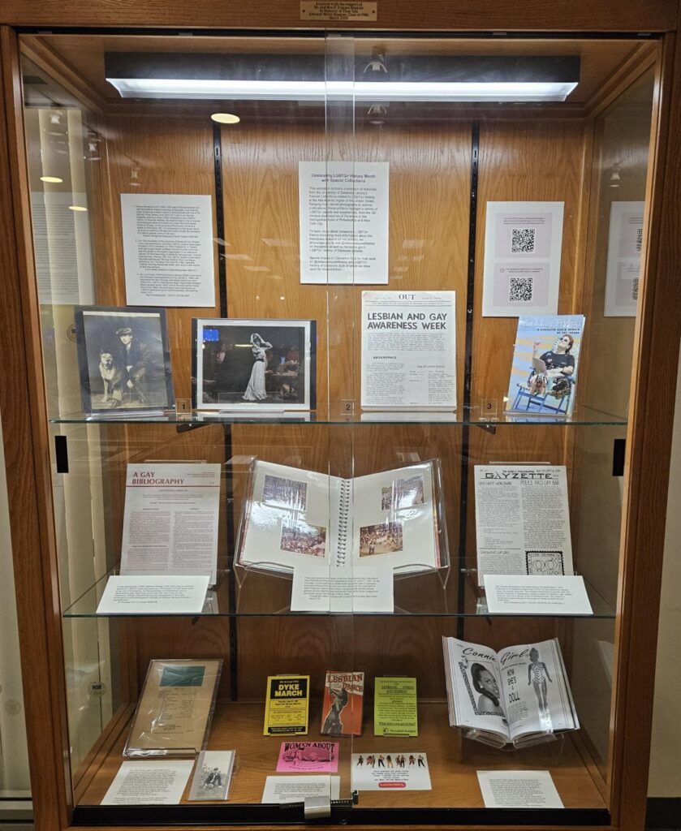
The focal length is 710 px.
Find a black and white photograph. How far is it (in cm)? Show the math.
Position in the image: (254, 364)
Edges: (195, 363), (314, 366)
Size in pixels = √((314 - 195)² + (366 - 363)²) = 119 px
Physical size ≈ 28.2 cm
Distance = focal length × physical size / size in pixels = 710 × 28.2 / 119 = 168.3 cm
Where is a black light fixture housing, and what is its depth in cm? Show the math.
Position in the image: (361, 85)
Edges: (108, 75), (577, 79)
Size in pixels = √((577 - 108)² + (79 - 75)²) = 469 px
Physical size ≈ 102.3 cm
Distance = focal length × physical size / size in pixels = 710 × 102.3 / 469 = 154.9 cm
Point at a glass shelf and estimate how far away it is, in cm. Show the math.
Position in the image: (349, 417)
Edges: (49, 421), (623, 417)
Size in pixels = √((623 - 49)² + (421 - 417)²) = 574 px
Physical size ≈ 133.5 cm
Distance = focal length × physical size / size in pixels = 710 × 133.5 / 574 = 165.1 cm
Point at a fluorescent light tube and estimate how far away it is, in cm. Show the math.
Position in the image: (336, 88)
Edges: (109, 81), (572, 88)
Size in pixels = √((572 - 109)² + (88 - 81)²) = 463 px
Physical size ≈ 103.6 cm
Distance = focal length × physical size / size in pixels = 710 × 103.6 / 463 = 158.9 cm
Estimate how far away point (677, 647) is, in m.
1.903
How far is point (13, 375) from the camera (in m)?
1.420
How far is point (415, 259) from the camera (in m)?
1.726
